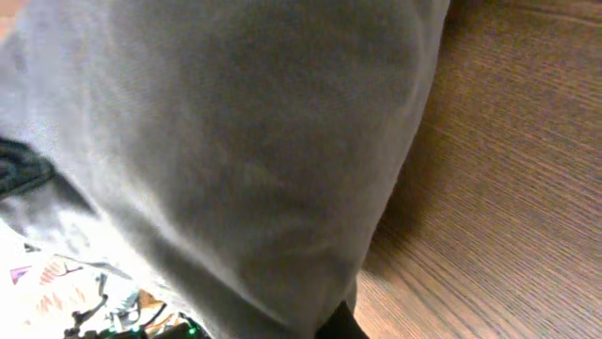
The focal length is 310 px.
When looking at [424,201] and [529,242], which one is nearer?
[529,242]

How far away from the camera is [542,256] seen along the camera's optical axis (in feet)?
0.454

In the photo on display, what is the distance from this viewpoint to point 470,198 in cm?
15.8

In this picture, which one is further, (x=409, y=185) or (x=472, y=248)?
(x=409, y=185)

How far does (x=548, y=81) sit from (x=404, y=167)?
7.9cm

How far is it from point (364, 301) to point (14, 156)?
0.736 ft

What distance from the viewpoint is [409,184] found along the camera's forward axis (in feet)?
0.599

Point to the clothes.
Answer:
(216, 160)

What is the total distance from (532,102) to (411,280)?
0.121 m

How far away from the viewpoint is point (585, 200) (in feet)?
0.407

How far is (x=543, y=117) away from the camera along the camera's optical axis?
0.130 m

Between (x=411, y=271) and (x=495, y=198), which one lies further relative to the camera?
(x=411, y=271)

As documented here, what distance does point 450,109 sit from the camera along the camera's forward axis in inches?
6.21

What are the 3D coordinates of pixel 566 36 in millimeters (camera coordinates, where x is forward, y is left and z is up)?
(120, -106, 52)

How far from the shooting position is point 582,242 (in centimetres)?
12.7

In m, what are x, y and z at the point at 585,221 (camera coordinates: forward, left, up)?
(0.125, -0.119, -0.022)

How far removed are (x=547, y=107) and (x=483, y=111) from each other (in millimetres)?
25

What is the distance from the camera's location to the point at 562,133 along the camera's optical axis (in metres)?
0.126
